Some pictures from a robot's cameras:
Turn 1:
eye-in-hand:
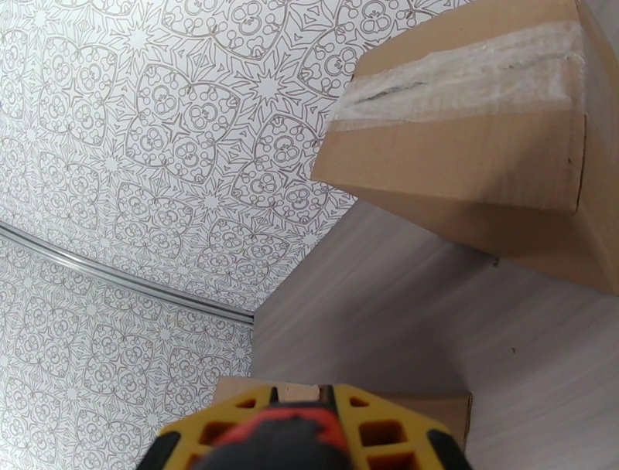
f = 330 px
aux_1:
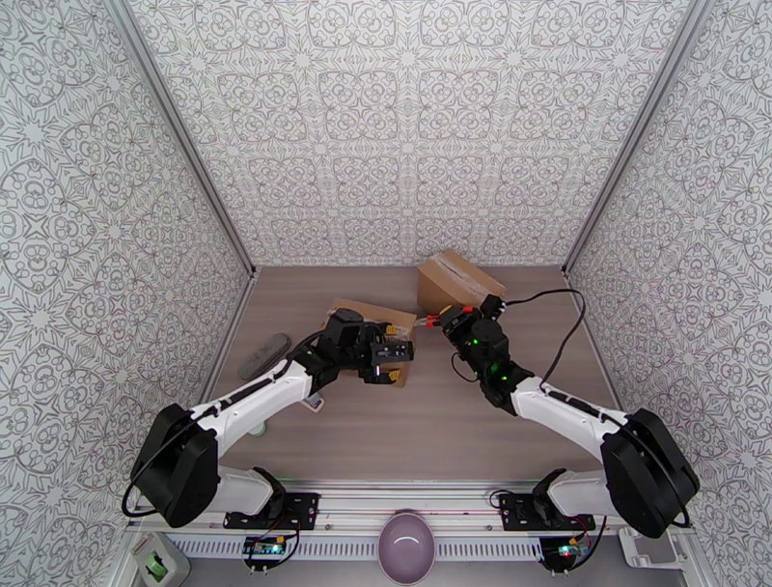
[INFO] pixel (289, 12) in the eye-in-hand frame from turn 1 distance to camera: 33.2 centimetres
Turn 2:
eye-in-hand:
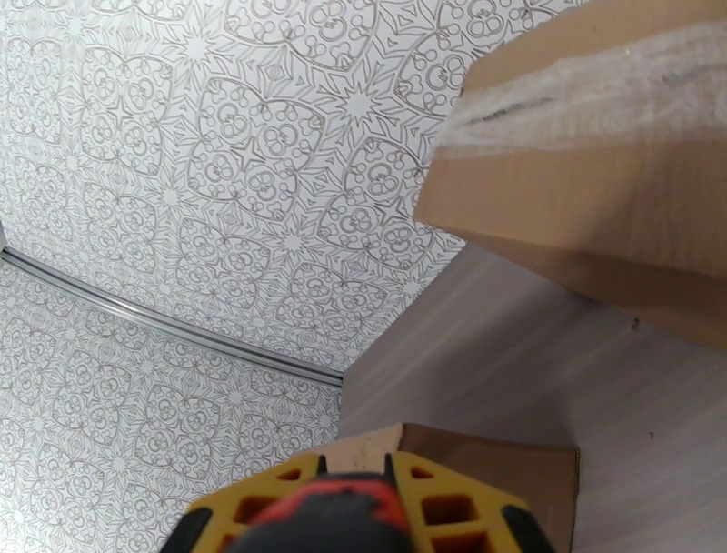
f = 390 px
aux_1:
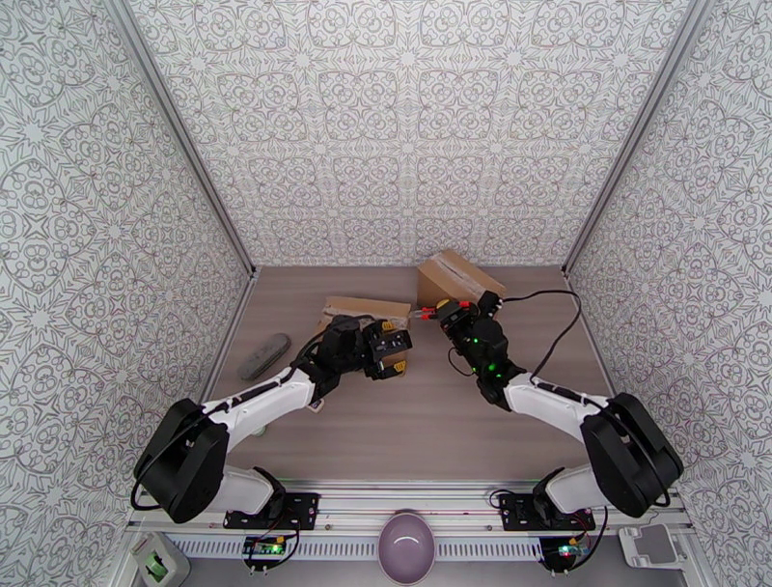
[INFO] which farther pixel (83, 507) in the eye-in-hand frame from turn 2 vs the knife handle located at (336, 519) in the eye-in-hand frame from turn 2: pixel (83, 507) in the eye-in-hand frame from turn 2
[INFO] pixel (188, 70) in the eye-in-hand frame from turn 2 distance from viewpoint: 37.4 centimetres
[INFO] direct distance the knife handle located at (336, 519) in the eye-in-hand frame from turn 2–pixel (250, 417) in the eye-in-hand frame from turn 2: 76.2 centimetres
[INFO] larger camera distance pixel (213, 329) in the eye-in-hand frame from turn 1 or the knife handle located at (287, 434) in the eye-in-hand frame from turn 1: pixel (213, 329) in the eye-in-hand frame from turn 1
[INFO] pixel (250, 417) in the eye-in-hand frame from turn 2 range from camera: 73.6 centimetres
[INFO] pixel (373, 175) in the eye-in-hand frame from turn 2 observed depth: 47.5 centimetres
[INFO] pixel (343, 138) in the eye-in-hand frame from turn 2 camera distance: 43.9 centimetres
